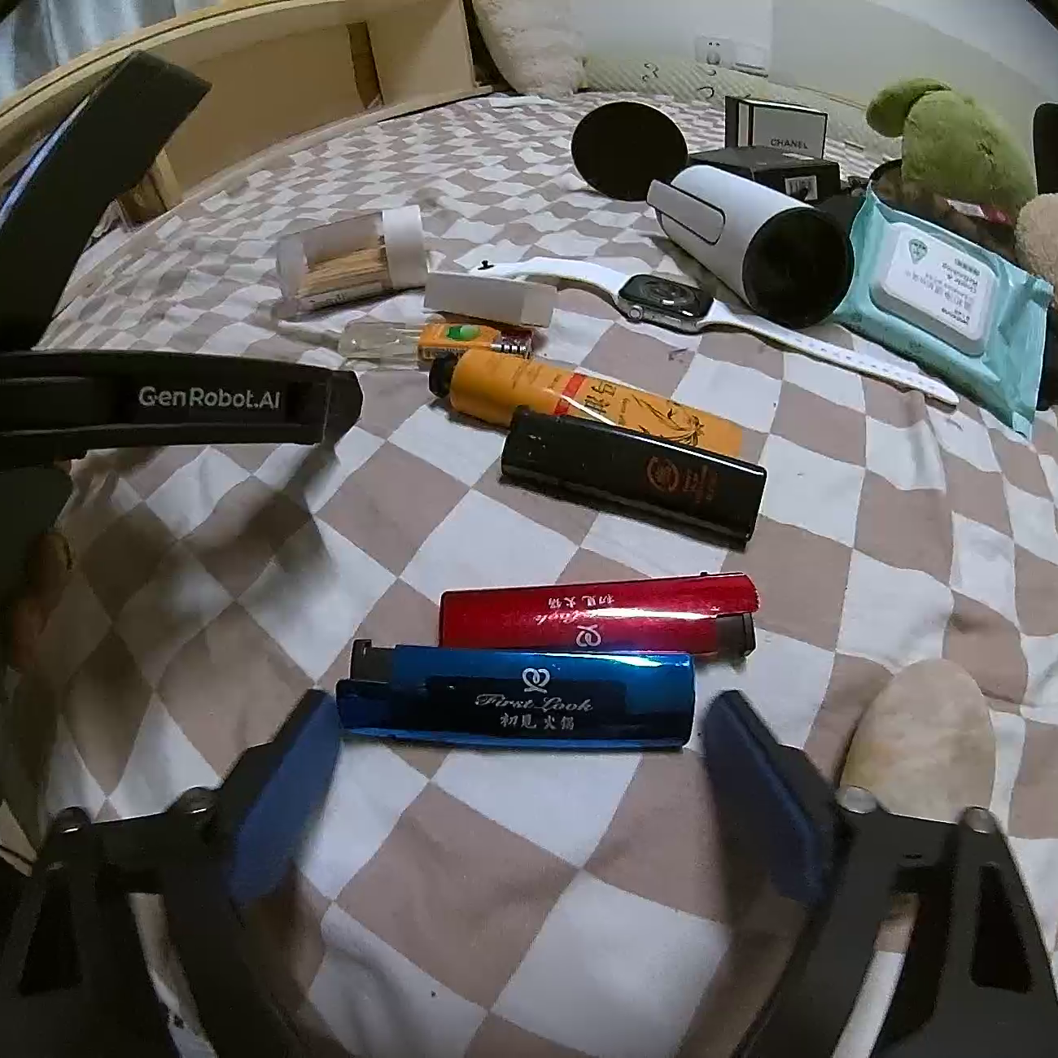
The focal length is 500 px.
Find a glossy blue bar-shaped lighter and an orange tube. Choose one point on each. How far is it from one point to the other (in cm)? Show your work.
Glossy blue bar-shaped lighter: pixel (522, 699), depth ≈ 10.5 cm
Orange tube: pixel (487, 383), depth ≈ 16.4 cm
Gap across the image ≈ 9.1 cm
Depth gap = 16.4 - 10.5 = 5.9 cm
Total distance = √(gap across the image² + depth gap²) = √(9.1² + 5.9²) = 10.8 cm
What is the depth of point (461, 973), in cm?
7.6
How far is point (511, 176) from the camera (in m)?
0.377
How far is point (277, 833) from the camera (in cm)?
7.3
